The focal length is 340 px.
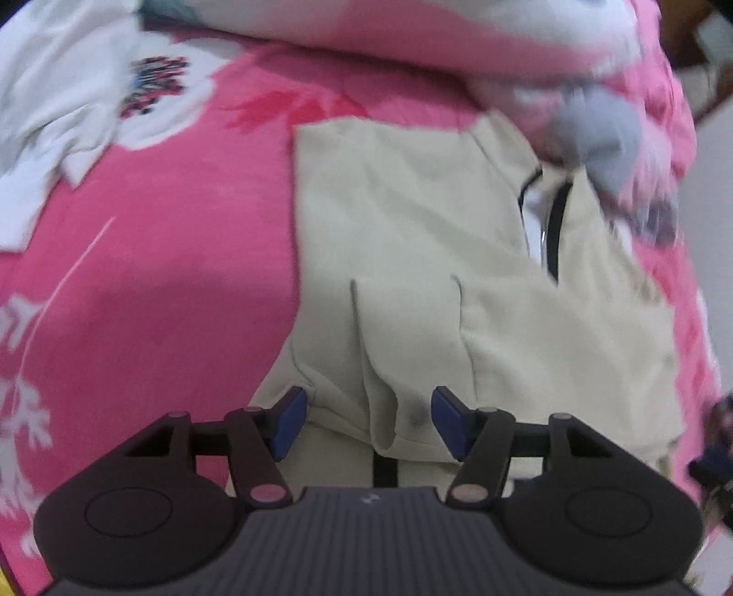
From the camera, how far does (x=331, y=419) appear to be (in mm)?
169

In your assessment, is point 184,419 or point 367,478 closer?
point 184,419

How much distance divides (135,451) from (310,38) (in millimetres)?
354

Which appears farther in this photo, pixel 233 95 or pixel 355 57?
pixel 355 57

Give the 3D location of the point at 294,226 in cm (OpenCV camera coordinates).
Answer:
(-5.4, -6.6, 21.9)

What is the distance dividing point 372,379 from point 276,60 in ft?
1.04

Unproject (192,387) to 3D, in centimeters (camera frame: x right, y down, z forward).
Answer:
(-9.8, 3.3, 16.6)

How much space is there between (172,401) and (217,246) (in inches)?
3.82

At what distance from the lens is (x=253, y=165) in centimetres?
22.2

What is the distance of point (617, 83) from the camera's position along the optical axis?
29.6cm

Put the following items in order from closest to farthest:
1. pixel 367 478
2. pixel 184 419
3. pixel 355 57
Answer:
pixel 184 419
pixel 367 478
pixel 355 57

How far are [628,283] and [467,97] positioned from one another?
0.30 meters

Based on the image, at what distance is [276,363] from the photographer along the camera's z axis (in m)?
0.17

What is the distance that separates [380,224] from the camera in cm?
23.1

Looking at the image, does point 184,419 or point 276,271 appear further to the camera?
point 276,271

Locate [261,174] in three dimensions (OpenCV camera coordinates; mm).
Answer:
(-82, -109, 222)

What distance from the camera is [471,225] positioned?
267 mm

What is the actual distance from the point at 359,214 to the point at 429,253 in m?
0.06

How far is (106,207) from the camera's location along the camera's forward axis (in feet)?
0.56

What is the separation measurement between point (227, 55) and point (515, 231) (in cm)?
33.0

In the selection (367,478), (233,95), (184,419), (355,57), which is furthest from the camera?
(355,57)

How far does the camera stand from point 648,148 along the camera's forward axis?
1.058 ft

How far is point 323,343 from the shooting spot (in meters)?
0.18
